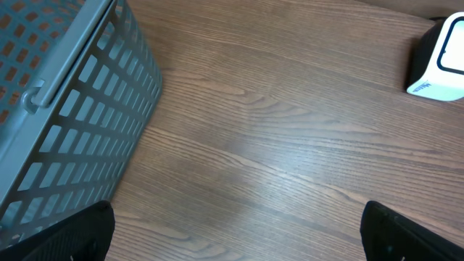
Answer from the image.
Prompt: Measure the sideways offset of the grey basket at 69,37 from the jaws.
Response: Taken left-right from the claw, the grey basket at 69,37 is located 13 cm to the left.

Prompt: What's the distance from my viewpoint to the grey basket at 69,37?
Response: The distance between the lens and the grey basket at 69,37 is 18 cm.

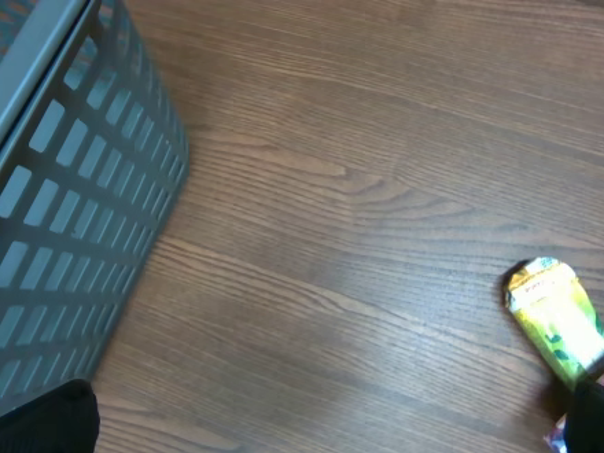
Prompt: Measure the sideways offset of the grey basket at 51,162 from the jaws.
Response: Taken left-right from the claw, the grey basket at 51,162 is located 14 cm to the left.

Prompt: What's the distance from my viewpoint to the grey basket at 51,162?
Response: The distance between the lens and the grey basket at 51,162 is 23 cm.

